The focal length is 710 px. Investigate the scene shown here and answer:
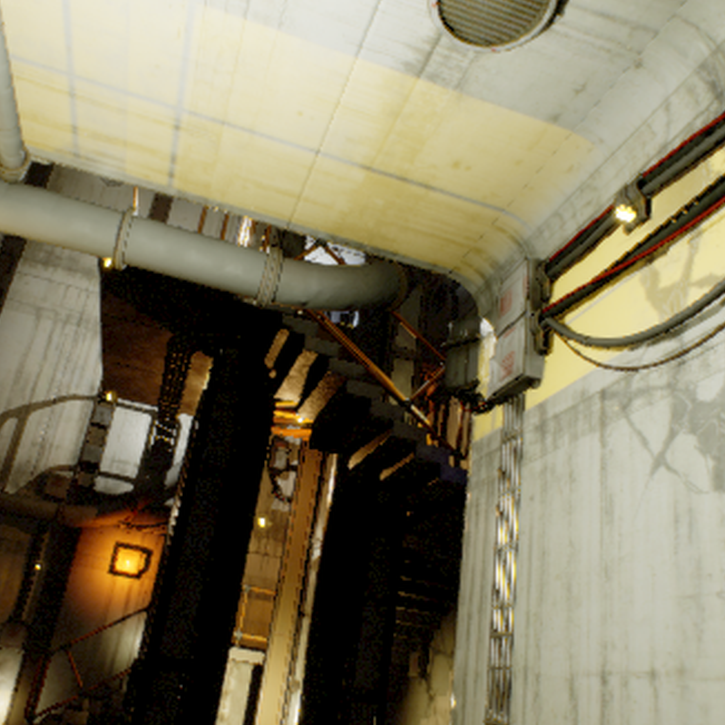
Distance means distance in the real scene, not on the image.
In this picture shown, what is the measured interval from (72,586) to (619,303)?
48.8ft

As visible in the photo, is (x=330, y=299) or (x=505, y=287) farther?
(x=330, y=299)

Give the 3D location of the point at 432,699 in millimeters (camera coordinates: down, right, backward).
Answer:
(6754, 1367, -13925)

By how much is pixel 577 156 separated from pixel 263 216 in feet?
9.57

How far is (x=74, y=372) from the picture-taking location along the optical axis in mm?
17873

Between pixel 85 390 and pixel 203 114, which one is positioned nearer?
pixel 203 114

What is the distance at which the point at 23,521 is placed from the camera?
16.1 m

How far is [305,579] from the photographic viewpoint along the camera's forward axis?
15.1 m

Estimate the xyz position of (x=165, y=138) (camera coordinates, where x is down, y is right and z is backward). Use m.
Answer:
(-1.92, -1.73, -6.21)

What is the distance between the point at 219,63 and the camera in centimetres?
543

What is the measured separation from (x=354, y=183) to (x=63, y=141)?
2.65 meters

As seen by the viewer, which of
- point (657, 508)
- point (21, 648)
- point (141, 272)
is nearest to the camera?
point (657, 508)

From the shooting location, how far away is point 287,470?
18668 mm

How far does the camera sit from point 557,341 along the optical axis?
5.87 m

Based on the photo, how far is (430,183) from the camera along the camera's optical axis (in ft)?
20.9

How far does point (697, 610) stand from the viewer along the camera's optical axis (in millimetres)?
3723

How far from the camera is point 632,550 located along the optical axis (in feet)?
14.2

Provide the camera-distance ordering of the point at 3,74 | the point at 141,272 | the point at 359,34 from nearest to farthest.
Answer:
the point at 359,34
the point at 3,74
the point at 141,272

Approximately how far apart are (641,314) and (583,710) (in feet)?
8.36

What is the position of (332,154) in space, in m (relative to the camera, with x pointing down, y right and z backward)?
(-1.75, -0.28, -6.17)

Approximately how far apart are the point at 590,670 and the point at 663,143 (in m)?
3.55

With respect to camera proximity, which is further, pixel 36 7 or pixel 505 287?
pixel 505 287

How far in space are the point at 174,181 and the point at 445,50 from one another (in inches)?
112
